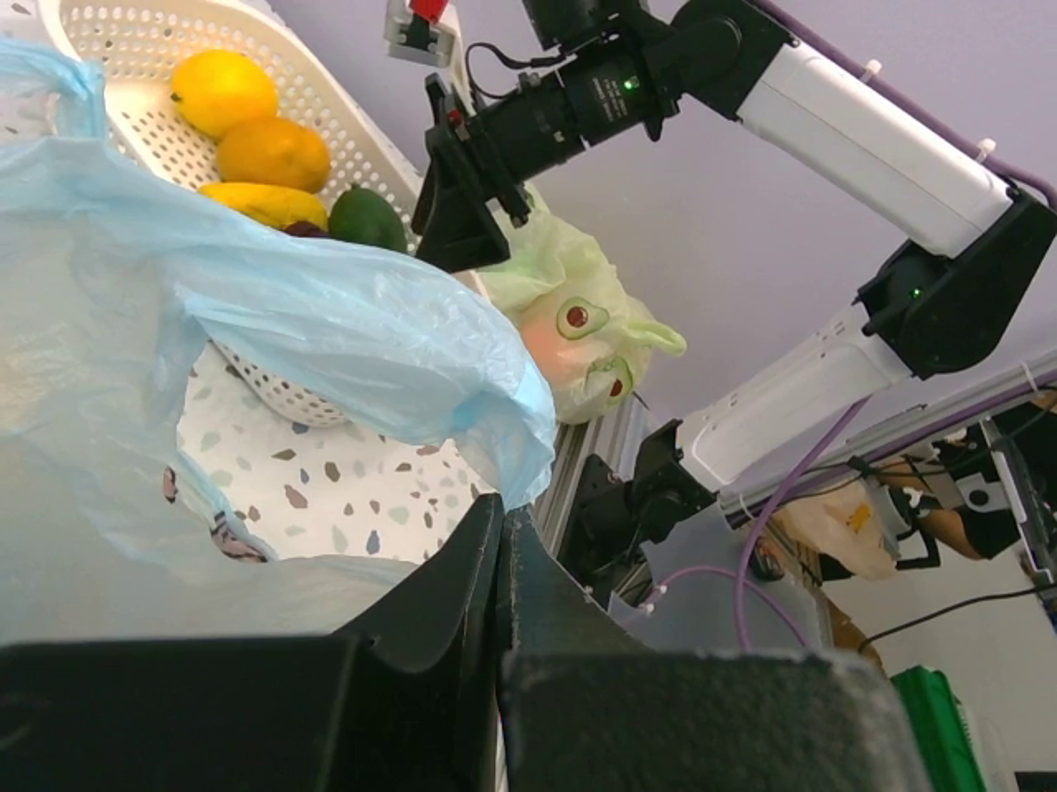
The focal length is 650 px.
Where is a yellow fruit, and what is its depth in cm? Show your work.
Location: (222, 89)
Opposite edges: (178, 108), (265, 72)
Span in the image = √((265 − 178)² + (108 − 72)²) = 94 px
Real span ≈ 7.6 cm
Distance from the camera = focal length × real span ÷ span in the image = 650 × 7.6 ÷ 94 = 52.6 cm
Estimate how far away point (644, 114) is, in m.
0.405
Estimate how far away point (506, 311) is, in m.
0.697
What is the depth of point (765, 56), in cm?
37.4
